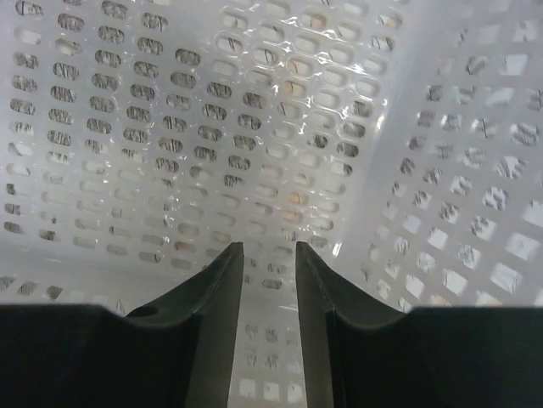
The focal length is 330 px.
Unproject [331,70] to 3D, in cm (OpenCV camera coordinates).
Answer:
(2.7, -6.1, 14.9)

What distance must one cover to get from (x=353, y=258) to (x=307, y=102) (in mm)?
82

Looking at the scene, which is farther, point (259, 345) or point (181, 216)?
point (259, 345)

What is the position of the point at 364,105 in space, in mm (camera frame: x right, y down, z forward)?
(43, -47, 154)

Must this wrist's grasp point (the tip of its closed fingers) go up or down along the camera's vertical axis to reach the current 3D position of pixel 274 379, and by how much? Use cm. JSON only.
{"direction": "down", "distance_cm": 8.2}

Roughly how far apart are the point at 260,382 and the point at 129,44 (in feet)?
0.62

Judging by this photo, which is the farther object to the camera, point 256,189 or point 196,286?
point 256,189

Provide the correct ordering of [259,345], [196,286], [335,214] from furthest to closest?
[259,345]
[335,214]
[196,286]

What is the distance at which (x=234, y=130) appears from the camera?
0.15 m

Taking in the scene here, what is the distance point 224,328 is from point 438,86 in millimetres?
140

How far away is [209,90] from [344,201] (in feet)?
0.27

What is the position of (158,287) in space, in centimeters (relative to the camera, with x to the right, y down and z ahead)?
(-6.0, 4.2, 17.4)

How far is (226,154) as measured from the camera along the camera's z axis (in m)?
0.16

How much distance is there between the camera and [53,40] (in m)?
0.14

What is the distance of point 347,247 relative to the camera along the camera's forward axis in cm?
17.3

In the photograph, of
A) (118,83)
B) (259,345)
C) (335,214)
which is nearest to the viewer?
(118,83)

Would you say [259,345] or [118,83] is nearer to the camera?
[118,83]

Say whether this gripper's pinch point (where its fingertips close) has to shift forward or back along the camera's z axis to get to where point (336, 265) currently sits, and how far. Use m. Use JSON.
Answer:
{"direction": "forward", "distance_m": 0.026}

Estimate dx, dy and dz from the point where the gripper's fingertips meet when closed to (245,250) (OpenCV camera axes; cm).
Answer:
(-1.2, 0.3, 2.2)

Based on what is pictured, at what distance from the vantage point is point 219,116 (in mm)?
152

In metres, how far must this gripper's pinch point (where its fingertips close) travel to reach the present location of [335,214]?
0.04

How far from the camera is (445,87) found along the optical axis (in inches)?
5.84

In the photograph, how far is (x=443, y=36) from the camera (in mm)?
148

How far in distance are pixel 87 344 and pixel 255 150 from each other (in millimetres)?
132

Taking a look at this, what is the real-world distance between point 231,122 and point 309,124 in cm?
3.6

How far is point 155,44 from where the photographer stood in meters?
0.14

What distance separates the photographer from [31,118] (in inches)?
5.78
